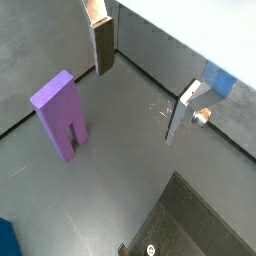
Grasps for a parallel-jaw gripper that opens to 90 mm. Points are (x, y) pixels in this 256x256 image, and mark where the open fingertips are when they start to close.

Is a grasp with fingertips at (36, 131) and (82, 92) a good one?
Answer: Yes

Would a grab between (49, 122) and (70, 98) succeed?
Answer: No

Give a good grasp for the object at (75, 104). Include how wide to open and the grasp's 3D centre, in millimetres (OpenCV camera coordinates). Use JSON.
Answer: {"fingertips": [[40, 131], [77, 90]], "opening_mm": 68, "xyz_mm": [-90, -20, 216]}

